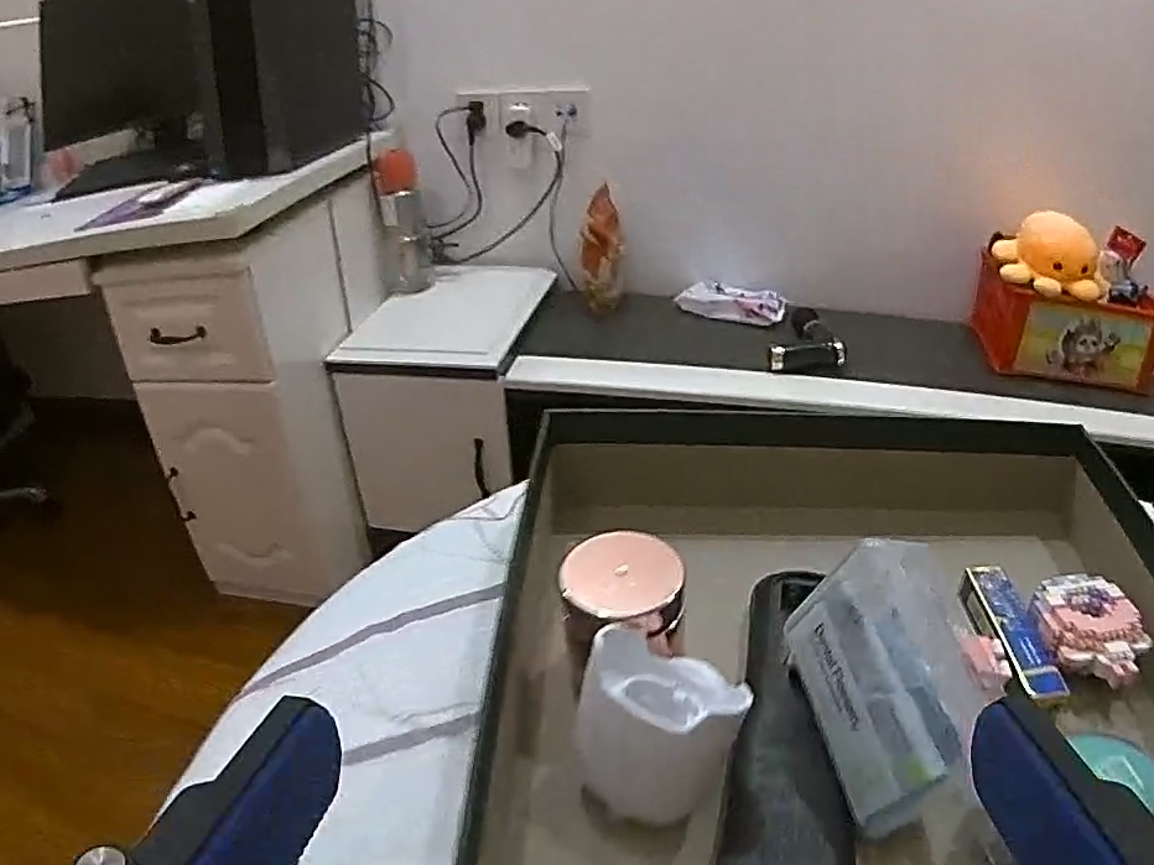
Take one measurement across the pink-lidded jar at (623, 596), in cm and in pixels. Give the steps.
True size: about 4.2 cm
Opposite edges: (564, 607), (684, 585)
Size in pixels = sqrt((684 - 564)^2 + (607 - 585)^2) = 122 px
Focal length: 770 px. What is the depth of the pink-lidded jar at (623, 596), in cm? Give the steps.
Distance = focal length * true size / size in pixels = 770 * 4.2 / 122 = 26.5 cm
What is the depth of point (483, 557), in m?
0.354
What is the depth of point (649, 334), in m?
1.264
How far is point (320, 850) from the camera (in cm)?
22.4
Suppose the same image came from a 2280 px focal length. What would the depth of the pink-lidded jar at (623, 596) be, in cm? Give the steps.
Distance = focal length * true size / size in pixels = 2280 * 4.2 / 122 = 78.5 cm
